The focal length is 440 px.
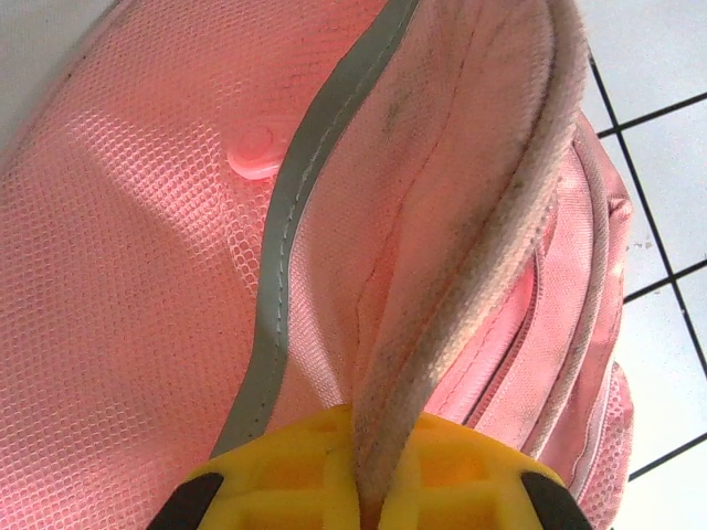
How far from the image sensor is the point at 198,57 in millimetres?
200

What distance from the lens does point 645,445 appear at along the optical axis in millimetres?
265

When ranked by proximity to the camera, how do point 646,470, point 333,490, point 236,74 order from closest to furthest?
1. point 333,490
2. point 236,74
3. point 646,470

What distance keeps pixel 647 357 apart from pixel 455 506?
0.269 m

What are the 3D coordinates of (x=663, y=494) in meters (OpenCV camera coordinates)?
(0.191, 0.139, 0.265)

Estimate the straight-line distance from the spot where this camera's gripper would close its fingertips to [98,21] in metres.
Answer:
0.236

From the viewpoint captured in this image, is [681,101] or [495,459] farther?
[681,101]

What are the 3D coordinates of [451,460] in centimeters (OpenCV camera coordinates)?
(1.6, 3.1, 7.0)

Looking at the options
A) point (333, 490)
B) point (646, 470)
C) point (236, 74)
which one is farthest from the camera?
point (646, 470)

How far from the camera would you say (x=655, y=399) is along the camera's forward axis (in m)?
0.266

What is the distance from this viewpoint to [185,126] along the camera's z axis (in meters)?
0.197

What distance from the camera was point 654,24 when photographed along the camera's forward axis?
277mm

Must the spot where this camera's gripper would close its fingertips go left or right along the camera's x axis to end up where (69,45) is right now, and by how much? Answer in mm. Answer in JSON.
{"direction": "left", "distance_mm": 144}

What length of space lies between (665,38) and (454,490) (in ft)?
1.107

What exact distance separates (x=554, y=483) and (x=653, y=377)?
0.855ft

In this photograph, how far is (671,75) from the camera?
277 mm

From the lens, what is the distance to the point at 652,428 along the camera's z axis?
0.870 feet

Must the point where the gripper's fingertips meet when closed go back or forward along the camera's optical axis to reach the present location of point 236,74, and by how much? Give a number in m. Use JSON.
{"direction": "forward", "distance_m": 0.108}

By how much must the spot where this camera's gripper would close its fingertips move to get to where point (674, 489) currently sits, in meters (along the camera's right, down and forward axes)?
(0.197, 0.102, 0.173)

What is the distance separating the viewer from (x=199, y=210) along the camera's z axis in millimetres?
194

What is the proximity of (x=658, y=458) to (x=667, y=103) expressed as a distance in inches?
8.79

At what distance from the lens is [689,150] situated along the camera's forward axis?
0.912 feet

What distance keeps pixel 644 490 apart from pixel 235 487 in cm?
29.9

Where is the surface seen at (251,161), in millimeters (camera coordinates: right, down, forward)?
(-45, -48, 196)

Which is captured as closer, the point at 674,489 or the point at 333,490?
the point at 333,490

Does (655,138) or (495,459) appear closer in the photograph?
(495,459)

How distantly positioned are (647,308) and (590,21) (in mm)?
181
